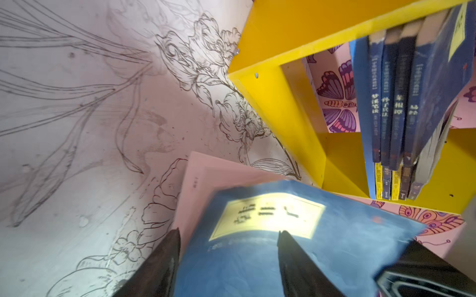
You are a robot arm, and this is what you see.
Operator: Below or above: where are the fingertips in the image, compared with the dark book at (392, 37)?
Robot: below
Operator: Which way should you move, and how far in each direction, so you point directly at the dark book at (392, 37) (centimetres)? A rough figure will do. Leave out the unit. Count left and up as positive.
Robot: (-12, 10)
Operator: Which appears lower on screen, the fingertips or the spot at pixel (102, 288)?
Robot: the spot at pixel (102, 288)
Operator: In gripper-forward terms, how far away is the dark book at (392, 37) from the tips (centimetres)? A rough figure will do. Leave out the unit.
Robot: 8
